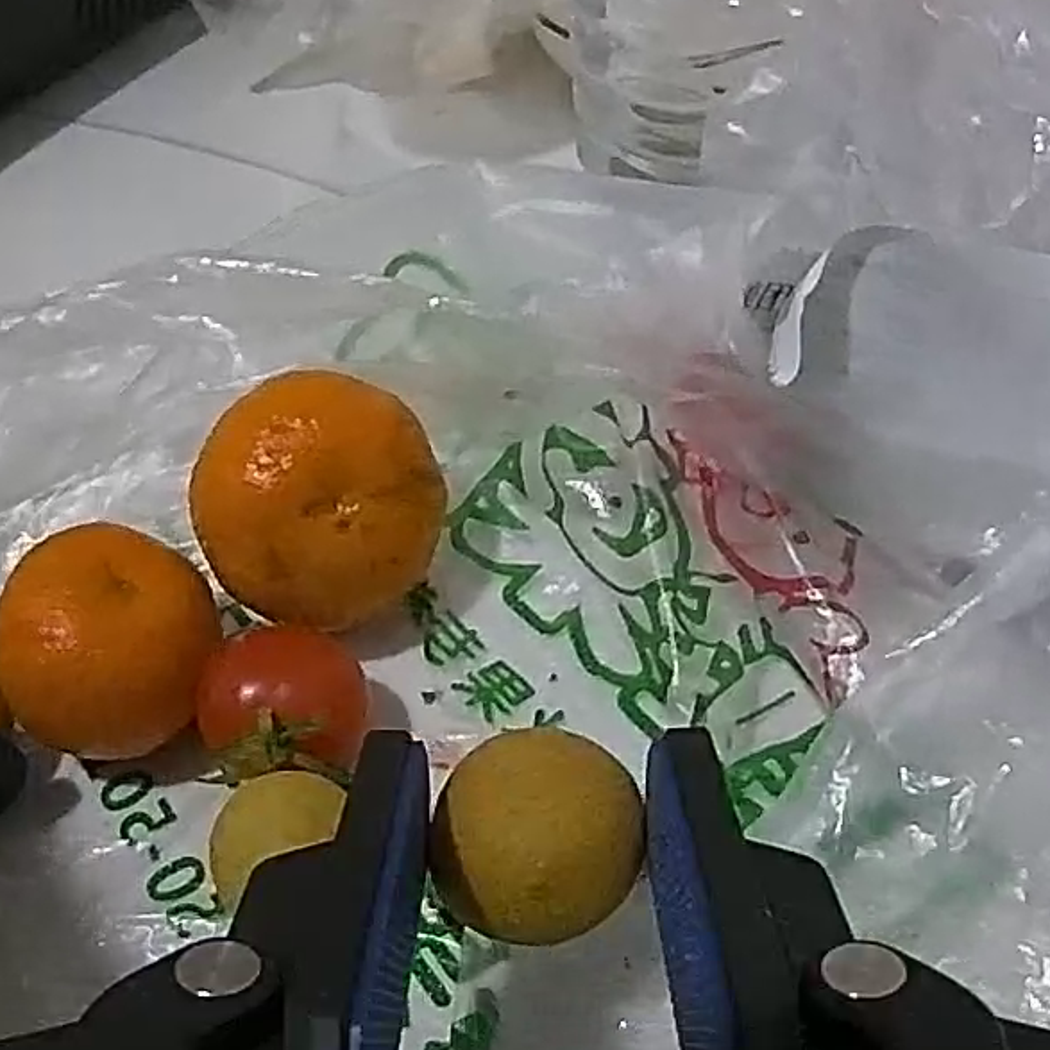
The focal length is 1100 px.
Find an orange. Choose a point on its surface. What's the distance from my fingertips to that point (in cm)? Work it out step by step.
Where the fingertips would meet: pixel (542, 775), depth ≈ 12.9 cm
Orange: pixel (315, 483), depth ≈ 17.6 cm
Forward = object depth − fingertip depth = 17.6 − 12.9 = 4.7 cm
Right of the fingertips ≈ -3.6 cm
Down from the fingertips ≈ -3.5 cm
Distance = √(forward² + right² + down²) = √(4.7² + (-3.6)² + (-3.5)²) = 6.9 cm
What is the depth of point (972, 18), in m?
0.154
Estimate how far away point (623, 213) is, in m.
0.185
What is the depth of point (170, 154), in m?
0.374
